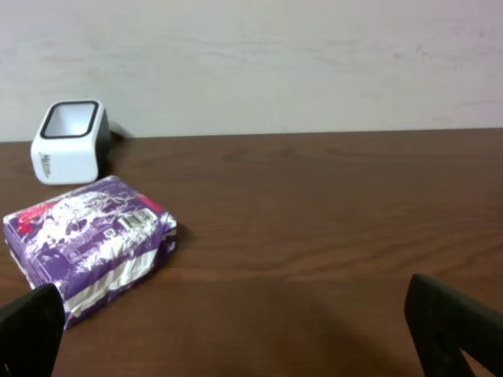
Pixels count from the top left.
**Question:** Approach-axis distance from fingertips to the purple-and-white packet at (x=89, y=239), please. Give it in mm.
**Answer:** 165

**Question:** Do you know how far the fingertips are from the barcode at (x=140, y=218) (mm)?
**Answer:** 227

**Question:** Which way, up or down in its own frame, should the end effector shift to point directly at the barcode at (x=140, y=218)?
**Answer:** down

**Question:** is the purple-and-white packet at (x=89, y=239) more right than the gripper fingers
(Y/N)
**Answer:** N

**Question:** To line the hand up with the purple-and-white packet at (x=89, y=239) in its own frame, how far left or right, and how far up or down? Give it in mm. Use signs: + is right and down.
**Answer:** [-115, 85]

